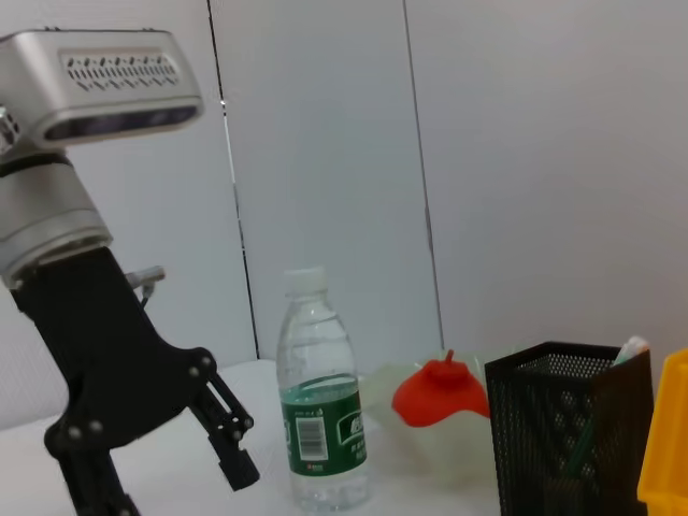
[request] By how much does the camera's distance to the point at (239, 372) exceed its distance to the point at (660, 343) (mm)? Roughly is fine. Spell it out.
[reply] three hundred ninety-eight millimetres
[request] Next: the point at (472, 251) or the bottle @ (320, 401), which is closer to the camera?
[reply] the bottle @ (320, 401)
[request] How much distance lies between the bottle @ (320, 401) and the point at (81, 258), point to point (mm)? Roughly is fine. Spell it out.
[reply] two hundred nineteen millimetres
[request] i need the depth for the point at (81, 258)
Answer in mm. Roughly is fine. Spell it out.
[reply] three hundred three millimetres
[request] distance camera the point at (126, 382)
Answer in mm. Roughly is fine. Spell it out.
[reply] three hundred millimetres
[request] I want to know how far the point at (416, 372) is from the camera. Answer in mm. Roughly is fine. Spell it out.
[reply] six hundred fifty millimetres
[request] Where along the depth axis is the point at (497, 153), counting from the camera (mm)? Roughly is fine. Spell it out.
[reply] six hundred forty-four millimetres
